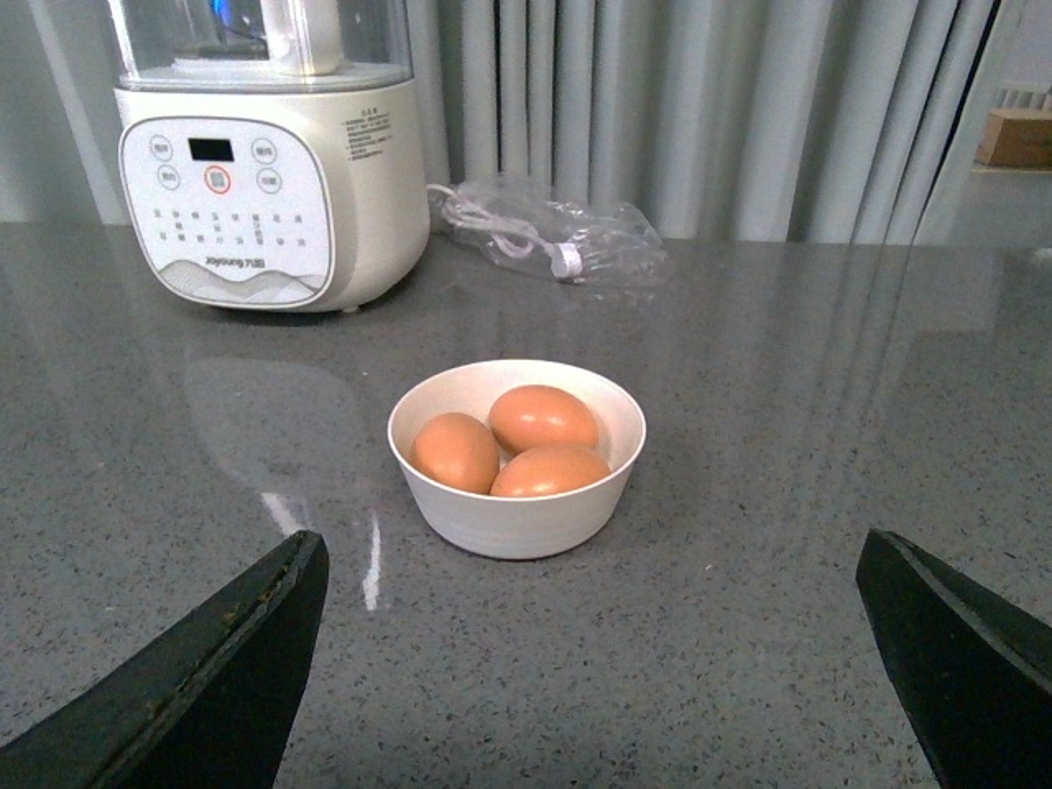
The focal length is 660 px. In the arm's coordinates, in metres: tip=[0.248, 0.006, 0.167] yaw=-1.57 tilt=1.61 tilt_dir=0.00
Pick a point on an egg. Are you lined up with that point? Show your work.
Egg: pixel (538, 416)
Spot straight below the gripper: below the picture
Gap right in the picture ≈ -0.005 m
Gap up in the picture ≈ 0.204 m
Picture right, in the arm's axes = (cos(yaw), sin(yaw)) = (cos(-1.57), sin(-1.57)) = (0.001, -1.000)
Picture up, in the arm's axes = (-sin(yaw), cos(yaw)) = (1.000, 0.001)
Move = gap right × picture right + gap up × picture up = -0.005 × (0.001, -1.000) + 0.204 × (1.000, 0.001) = (0.204, 0.005) m
New position = tip + move = (0.248, 0.006) + (0.204, 0.005) = (0.452, 0.011) m
Length of the move = √(0.204² + 0.005²) = 0.204 m
Lined up (within 0.02 m)? 0.204 ≥ 0.02, so no
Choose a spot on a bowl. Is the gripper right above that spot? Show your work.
Bowl: pixel (493, 525)
Spot straight below the gripper: below the picture
Gap right in the picture ≈ -0.024 m
Gap up in the picture ≈ 0.133 m
Picture right, in the arm's axes = (cos(yaw), sin(yaw)) = (cos(-1.57), sin(-1.57)) = (0.001, -1.000)
Picture up, in the arm's axes = (-sin(yaw), cos(yaw)) = (1.000, 0.001)
Move = gap right × picture right + gap up × picture up = -0.024 × (0.001, -1.000) + 0.133 × (1.000, 0.001) = (0.133, 0.024) m
New position = tip + move = (0.248, 0.006) + (0.133, 0.024) = (0.381, 0.030) m
Length of the move = √(0.133² + 0.024²) = 0.135 m
Lined up (within 0.02 m)? 0.135 ≥ 0.02, so no
